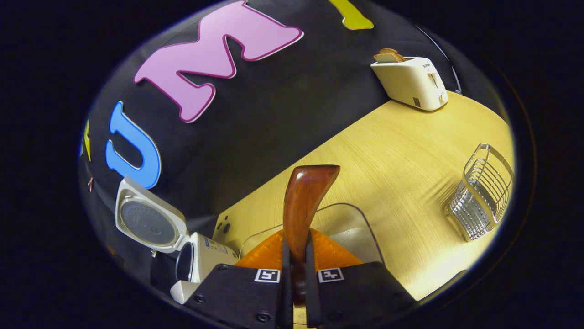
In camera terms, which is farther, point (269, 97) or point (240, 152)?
point (240, 152)

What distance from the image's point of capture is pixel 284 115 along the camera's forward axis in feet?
1.146

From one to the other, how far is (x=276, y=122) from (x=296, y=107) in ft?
0.227

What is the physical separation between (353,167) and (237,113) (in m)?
0.308

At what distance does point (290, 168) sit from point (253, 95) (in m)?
0.290

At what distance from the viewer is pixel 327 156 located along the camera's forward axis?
1.346 feet

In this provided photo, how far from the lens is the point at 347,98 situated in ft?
1.147

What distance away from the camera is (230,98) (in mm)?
272

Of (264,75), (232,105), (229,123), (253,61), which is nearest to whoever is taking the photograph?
(253,61)

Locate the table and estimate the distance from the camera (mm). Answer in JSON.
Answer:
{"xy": [401, 151], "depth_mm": 249}

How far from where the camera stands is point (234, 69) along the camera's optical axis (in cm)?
22.0

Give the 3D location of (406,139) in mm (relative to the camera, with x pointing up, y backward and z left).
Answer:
(76, -254, -258)

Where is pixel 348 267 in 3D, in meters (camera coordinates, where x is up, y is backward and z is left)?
(-0.065, -0.062, -0.032)

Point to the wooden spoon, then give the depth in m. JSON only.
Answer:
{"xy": [305, 201], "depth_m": 0.089}

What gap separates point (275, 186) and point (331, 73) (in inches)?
16.85

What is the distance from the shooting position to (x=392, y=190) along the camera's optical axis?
21.6 cm

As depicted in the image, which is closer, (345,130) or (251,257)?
(251,257)

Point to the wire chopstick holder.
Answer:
(481,192)

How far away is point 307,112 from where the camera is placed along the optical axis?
360mm

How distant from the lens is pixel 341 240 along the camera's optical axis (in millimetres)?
212
